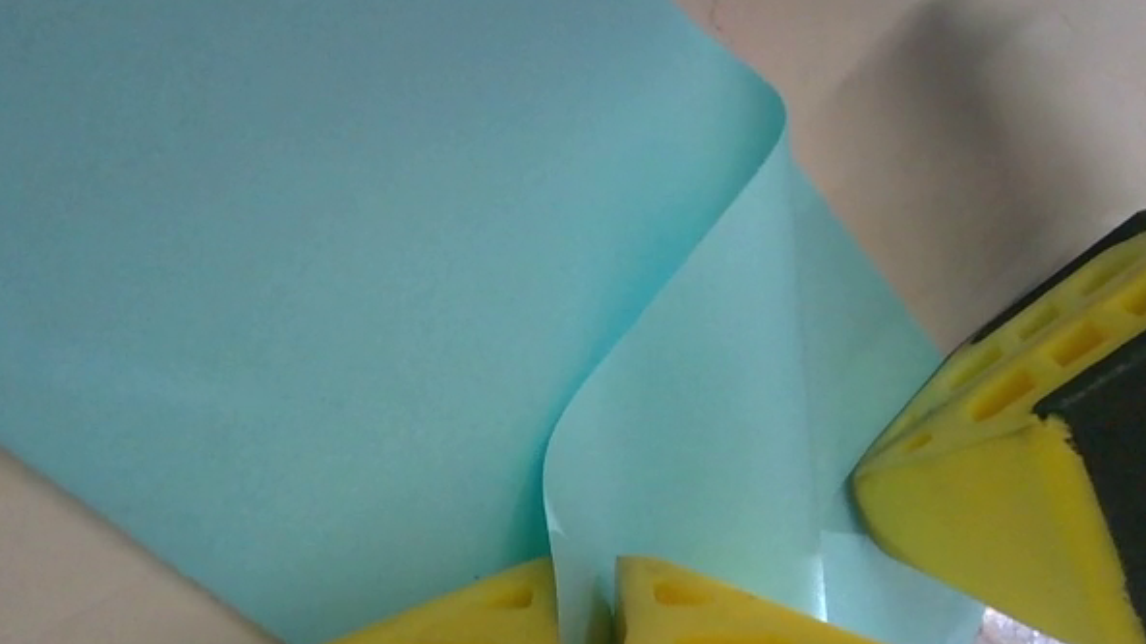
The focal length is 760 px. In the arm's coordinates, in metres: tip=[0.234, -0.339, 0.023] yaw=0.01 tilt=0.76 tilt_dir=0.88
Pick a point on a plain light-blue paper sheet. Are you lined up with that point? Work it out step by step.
Plain light-blue paper sheet: at (375, 207)
Where the gripper would land, going straight down: (593, 595)
Gap right in the image ~ -0.026 m
Gap up in the image ~ 0.046 m
Image right, in the arm's axes = (cos(yaw), sin(yaw)) = (cos(0.01), sin(0.01)) = (1.000, 0.010)
Image up, in the arm's axes = (-sin(yaw), cos(yaw)) = (-0.010, 1.000)
Move = gap right * image right + gap up * image up = -0.026 * (1.000, 0.010) + 0.046 * (-0.010, 1.000) = (-0.026, 0.046) m
New position = tip + move = (0.234, -0.339) + (-0.026, 0.046) = (0.208, -0.293) m
Distance to move = sqrt((-0.026)**2 + 0.046**2) = 0.053 m
Lined up (within 0.02 m)? 0.053 >= 0.02, so no
